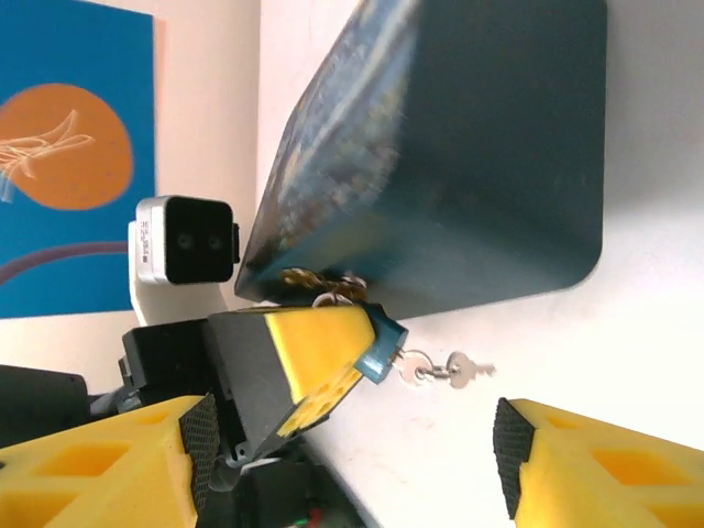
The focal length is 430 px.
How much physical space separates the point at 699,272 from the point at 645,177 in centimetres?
3.7

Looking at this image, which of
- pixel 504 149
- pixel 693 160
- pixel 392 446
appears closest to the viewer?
pixel 504 149

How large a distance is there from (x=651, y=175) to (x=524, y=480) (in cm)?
12.6

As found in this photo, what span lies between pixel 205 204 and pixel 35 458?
0.16m

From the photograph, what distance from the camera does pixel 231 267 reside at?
0.22m

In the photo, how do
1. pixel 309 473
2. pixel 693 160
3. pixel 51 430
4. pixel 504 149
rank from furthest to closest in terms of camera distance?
pixel 309 473 → pixel 51 430 → pixel 693 160 → pixel 504 149

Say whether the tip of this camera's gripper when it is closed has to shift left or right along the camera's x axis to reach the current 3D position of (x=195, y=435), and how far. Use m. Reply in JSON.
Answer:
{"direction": "left", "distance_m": 0.031}

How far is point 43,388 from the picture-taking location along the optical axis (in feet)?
0.67

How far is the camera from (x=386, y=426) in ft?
1.05

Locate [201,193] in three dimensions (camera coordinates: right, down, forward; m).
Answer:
(-0.221, -0.105, 0.649)

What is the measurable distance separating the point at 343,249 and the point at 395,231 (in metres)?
0.03

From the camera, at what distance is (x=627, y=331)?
0.16 m

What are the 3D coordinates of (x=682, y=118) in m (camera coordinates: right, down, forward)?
(0.112, -0.048, 0.143)

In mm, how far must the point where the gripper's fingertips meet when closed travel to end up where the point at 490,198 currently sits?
61

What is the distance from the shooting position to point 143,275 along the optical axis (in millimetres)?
197

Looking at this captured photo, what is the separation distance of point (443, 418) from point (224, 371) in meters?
0.14

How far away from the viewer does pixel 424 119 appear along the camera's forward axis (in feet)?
0.32

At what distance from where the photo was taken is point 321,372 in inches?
6.21

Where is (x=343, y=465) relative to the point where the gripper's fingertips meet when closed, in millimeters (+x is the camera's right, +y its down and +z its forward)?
(-6, 150, 294)

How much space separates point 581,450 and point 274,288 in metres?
0.15

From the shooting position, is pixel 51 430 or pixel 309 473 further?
pixel 309 473

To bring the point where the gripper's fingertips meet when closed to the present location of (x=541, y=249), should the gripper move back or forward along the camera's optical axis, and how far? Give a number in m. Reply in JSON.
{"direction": "forward", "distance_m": 0.023}

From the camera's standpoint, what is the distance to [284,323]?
6.33 inches

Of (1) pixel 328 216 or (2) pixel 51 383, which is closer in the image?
(1) pixel 328 216

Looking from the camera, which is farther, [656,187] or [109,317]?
[109,317]

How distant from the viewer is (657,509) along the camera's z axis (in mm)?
58

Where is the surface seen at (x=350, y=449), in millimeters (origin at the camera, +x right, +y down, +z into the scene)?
(2, 163, 375)
